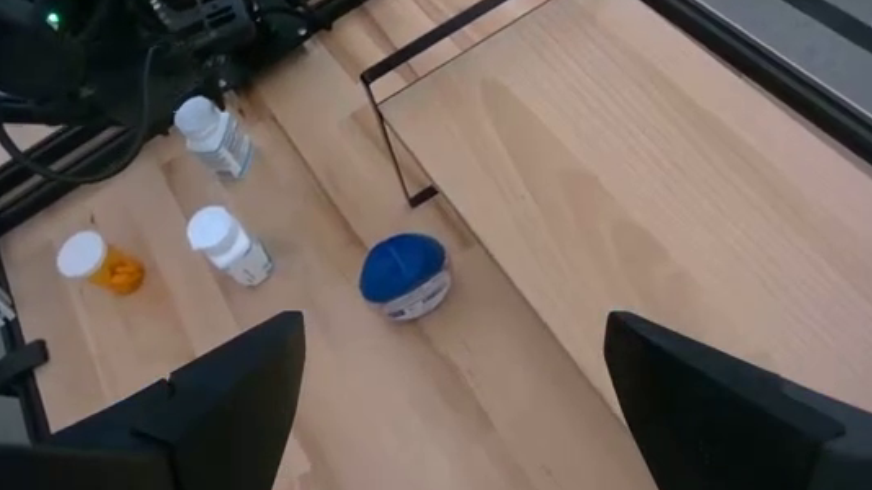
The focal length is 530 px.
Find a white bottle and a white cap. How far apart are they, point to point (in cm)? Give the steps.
White bottle: pixel (216, 236), depth ≈ 43.6 cm
White cap: pixel (82, 252), depth ≈ 47.9 cm
Offset in the image plane ≈ 13.9 cm
Depth offset = 47.9 - 43.6 = 4.3 cm
Distance = sqrt(offset in the image plane^2 + depth offset^2) = sqrt(13.9^2 + 4.3^2) = 14.5 cm
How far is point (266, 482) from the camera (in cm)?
8.6
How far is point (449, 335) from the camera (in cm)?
45.2
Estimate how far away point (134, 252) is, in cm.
54.8
